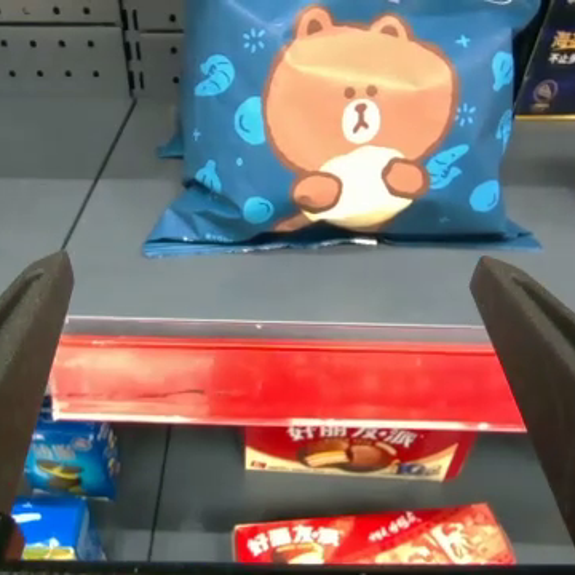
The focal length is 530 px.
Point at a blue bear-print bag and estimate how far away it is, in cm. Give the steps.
Position in the image: (345, 134)
Edge pixels: (181, 127), (510, 127)
Apparent size = 510 - 181 = 329 px
Real size ≈ 16.4 cm
Depth = focal length * real size / apparent size = 530 * 16.4 / 329 = 26.4 cm
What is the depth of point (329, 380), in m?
0.24
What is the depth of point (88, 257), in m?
0.28
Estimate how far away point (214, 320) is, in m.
0.24
